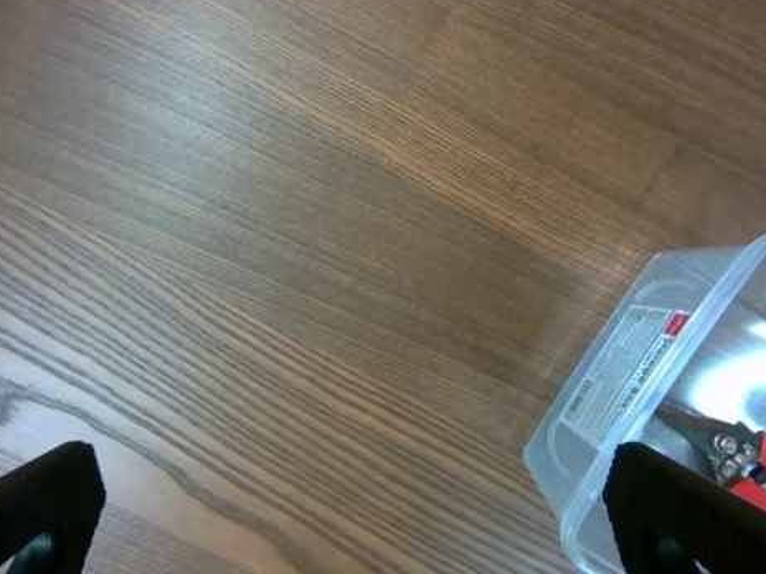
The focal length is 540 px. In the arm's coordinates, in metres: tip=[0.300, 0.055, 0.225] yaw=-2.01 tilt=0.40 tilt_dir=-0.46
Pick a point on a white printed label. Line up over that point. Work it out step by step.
White printed label: pixel (643, 337)
Where the gripper would land: (353, 310)
Error right in the picture ~ 0.152 m
Error up in the picture ~ -0.006 m
Picture right, in the arm's axes = (cos(yaw), sin(yaw)) = (cos(-2.01), sin(-2.01)) = (-0.425, -0.905)
Picture up, in the arm's axes = (-sin(yaw), cos(yaw)) = (0.905, -0.425)
Move = error right * picture right + error up * picture up = 0.152 * (-0.425, -0.905) + (-0.006) * (0.905, -0.425) = (-0.070, -0.135) m
New position = tip + move = (0.300, 0.055) + (-0.070, -0.135) = (0.230, -0.080) m
Length of the move = sqrt((-0.070)**2 + (-0.135)**2) = 0.152 m
Lined up before moving (within 0.02 m)? 0.152 >= 0.02, so no
